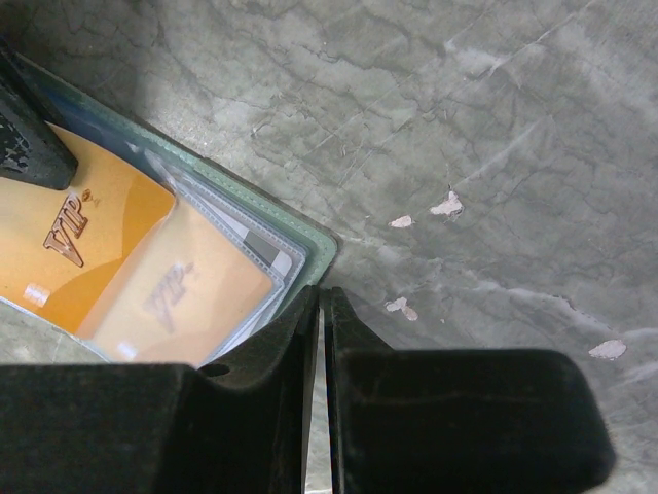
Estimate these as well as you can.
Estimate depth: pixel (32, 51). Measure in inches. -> About 5.5 inches.
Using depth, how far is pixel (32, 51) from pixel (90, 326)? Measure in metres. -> It's about 0.105 metres.
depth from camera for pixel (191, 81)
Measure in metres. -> The depth is 0.133 metres.
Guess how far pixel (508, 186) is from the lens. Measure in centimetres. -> Looks like 12.7 centimetres.
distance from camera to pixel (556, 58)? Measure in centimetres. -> Its depth is about 11.2 centimetres.
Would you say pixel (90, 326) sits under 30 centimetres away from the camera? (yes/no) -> Yes
